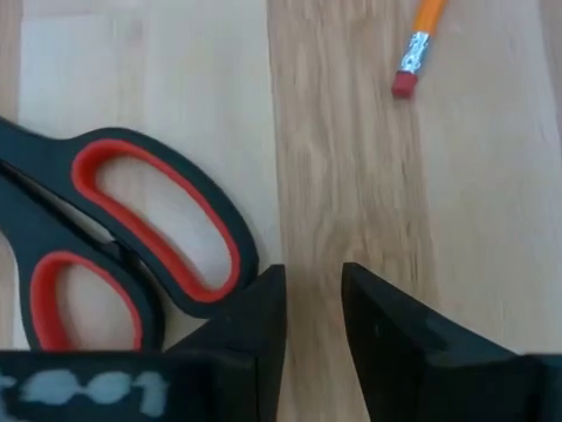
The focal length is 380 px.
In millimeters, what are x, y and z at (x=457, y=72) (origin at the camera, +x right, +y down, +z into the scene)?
(58, -46, 125)

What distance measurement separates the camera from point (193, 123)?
12.7cm

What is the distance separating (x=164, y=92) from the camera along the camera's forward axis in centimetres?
12.9

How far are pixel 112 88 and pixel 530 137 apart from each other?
0.140 m

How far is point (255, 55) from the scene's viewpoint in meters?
0.129

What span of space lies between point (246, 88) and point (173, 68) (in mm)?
26

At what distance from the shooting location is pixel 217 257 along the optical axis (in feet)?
0.392

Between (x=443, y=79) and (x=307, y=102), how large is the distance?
0.046 metres

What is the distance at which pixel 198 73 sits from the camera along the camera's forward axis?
5.09 inches

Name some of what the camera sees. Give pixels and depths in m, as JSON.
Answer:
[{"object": "red-handled black scissors", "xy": [116, 253], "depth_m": 0.118}]

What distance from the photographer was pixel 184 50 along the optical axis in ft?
0.428

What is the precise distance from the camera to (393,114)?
0.407 ft

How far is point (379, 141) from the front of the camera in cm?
12.3

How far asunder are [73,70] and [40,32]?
20 millimetres

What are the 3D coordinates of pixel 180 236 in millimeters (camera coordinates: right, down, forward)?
(-32, 8, 121)
